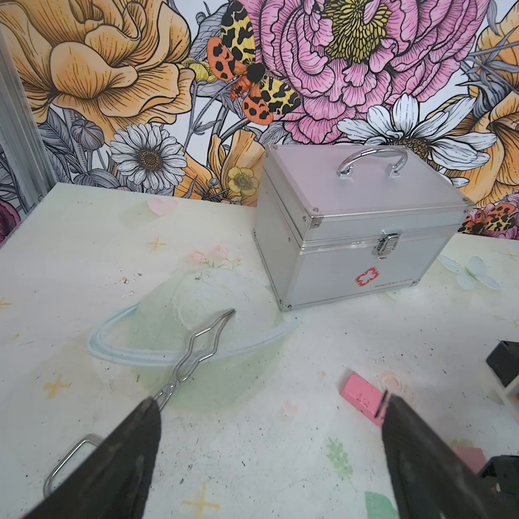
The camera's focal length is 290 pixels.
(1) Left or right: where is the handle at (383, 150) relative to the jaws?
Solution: right
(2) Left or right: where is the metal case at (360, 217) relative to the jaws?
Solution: right
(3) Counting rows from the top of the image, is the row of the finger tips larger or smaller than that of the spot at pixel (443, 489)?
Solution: smaller
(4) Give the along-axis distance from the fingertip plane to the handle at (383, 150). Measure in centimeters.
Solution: about 34.7 centimeters
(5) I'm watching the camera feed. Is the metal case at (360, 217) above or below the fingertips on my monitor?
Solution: above
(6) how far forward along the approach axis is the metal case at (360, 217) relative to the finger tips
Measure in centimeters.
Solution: about 24.9 centimeters
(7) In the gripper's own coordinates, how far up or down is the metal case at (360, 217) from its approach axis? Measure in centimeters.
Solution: 3.0 centimeters down
